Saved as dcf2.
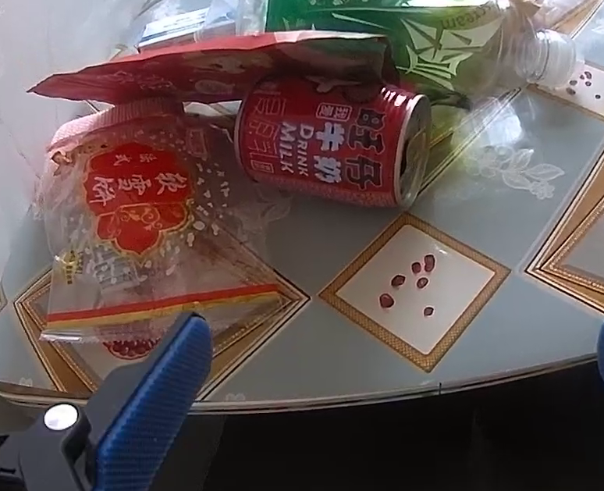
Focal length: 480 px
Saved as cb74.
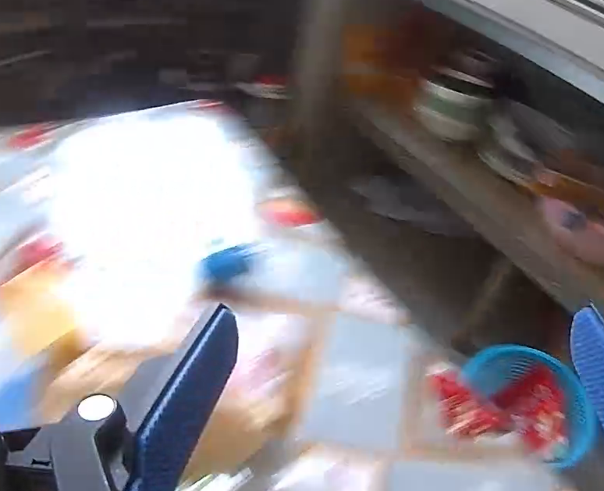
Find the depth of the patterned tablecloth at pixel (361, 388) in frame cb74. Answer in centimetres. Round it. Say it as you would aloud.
thirty-nine centimetres
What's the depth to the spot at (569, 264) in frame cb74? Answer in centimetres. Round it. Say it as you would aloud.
seventy-five centimetres
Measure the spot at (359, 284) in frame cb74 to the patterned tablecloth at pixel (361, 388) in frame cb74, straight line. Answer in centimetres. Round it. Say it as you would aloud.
twelve centimetres
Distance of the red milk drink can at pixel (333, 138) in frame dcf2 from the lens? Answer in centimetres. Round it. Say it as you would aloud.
twenty-two centimetres
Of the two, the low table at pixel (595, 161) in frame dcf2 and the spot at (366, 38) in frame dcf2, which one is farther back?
the low table at pixel (595, 161) in frame dcf2
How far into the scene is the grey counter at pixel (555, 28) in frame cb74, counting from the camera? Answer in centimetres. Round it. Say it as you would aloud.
fifty-five centimetres
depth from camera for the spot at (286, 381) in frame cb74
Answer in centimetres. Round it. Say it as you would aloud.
thirty-nine centimetres
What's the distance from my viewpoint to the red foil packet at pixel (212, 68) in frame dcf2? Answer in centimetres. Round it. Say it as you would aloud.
twenty-four centimetres
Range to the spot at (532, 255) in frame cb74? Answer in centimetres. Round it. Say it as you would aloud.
seventy-eight centimetres
